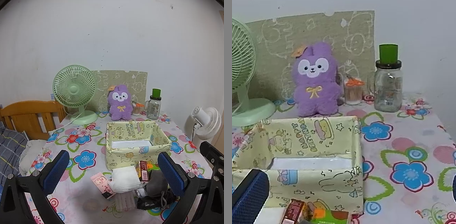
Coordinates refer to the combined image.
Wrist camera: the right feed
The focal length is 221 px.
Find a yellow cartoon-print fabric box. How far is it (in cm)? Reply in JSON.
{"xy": [355, 150], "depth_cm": 31.3}
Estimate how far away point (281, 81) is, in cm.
72.0
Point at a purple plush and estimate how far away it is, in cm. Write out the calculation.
Position in the image: (316, 80)
Opposite edges: (294, 81), (336, 77)
Size in the image = sqrt((336 - 294)^2 + (81 - 77)^2) = 42 px
Physical size ≈ 12.5 cm
Distance from the camera = focal length * physical size / size in the image = 221 * 12.5 / 42 = 65.8 cm
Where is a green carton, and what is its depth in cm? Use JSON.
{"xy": [336, 218], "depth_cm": 28.2}
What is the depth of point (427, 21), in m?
0.651
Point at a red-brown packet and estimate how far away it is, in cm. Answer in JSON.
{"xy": [289, 221], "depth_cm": 24.6}
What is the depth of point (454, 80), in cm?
73.6
